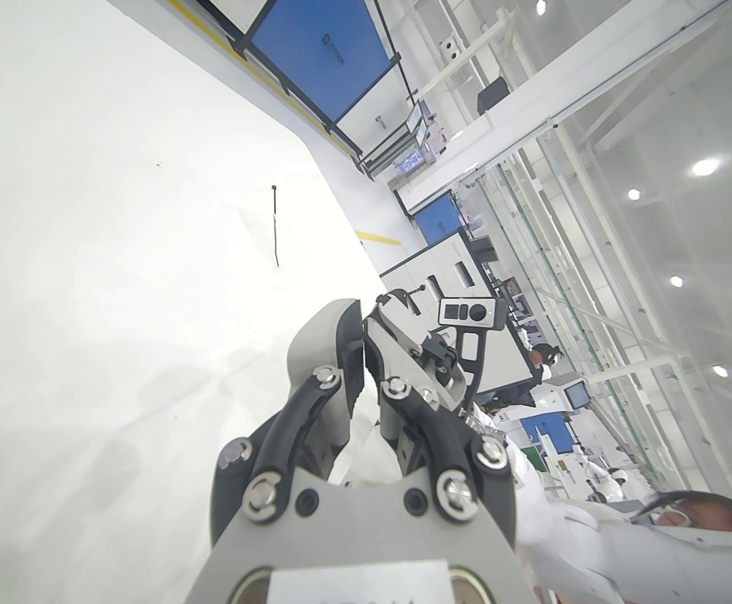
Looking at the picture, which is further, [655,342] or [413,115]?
[655,342]

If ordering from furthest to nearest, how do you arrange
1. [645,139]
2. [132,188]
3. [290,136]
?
1. [645,139]
2. [290,136]
3. [132,188]

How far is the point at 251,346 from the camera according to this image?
0.252 m

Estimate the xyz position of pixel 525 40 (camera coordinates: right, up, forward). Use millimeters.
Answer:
(2104, 3619, 3212)

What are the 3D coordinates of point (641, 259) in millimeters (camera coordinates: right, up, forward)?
(3617, 778, 3255)

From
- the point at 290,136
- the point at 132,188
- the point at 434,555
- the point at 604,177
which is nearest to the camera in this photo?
the point at 434,555

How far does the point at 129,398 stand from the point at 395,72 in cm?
337.9

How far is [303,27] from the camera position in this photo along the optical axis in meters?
1.671

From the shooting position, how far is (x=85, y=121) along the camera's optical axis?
19.7 centimetres

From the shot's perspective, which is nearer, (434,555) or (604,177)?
(434,555)

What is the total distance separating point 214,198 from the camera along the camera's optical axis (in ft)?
0.945

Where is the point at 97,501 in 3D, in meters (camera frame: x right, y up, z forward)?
(-0.139, -0.095, 0.130)

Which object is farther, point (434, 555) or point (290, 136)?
point (290, 136)

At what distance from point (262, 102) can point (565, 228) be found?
4542mm

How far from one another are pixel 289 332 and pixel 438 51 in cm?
510.5

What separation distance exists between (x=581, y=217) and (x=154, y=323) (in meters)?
4.949

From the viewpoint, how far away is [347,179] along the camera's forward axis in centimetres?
267.5

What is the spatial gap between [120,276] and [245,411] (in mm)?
136

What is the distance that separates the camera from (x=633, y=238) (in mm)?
3258

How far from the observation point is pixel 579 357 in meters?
4.263

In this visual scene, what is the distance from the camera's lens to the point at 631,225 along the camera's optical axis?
3.193 m

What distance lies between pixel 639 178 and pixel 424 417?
445.3 centimetres

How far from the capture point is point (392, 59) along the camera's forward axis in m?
2.203
